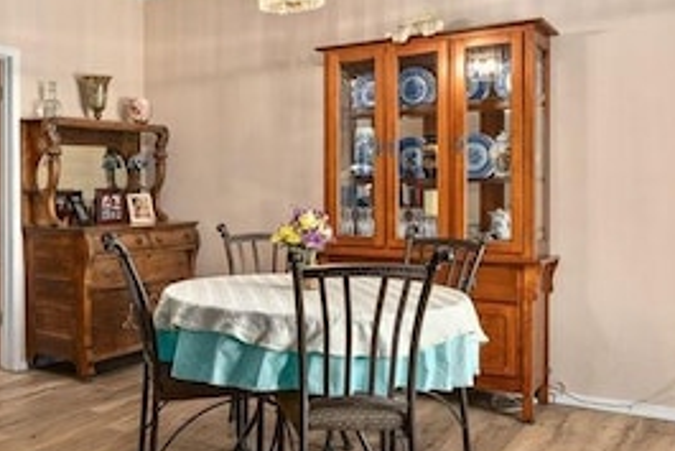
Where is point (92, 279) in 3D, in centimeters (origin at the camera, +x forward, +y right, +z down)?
(457, -149, 33)

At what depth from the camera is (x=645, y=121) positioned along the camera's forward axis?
14.2ft

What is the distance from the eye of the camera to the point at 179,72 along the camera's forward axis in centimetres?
561

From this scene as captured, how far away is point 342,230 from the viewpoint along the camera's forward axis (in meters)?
4.70

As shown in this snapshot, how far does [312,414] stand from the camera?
8.24 feet

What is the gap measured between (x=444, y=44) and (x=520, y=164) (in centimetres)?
75

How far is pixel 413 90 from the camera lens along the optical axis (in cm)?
448

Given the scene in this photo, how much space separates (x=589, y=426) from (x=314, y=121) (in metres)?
2.37

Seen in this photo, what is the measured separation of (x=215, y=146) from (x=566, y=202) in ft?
7.62

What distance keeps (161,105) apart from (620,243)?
3171 millimetres

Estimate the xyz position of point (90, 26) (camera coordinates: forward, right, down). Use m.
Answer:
(5.26, -1.74, -1.40)

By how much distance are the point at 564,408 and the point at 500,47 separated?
6.30ft

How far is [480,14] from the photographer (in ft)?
15.4

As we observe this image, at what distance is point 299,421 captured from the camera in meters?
2.47

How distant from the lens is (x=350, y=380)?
257 cm

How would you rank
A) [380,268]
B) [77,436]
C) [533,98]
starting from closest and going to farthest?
[380,268] → [77,436] → [533,98]

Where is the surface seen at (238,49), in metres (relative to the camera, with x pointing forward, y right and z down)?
(5.39, -0.71, -1.22)

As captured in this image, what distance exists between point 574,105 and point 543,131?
199mm

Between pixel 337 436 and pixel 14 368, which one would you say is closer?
pixel 337 436

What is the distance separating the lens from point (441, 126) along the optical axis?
4.36m

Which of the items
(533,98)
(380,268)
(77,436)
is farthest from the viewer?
(533,98)

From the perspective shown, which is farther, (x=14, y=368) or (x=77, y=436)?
(x=14, y=368)

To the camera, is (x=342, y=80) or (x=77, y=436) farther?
(x=342, y=80)
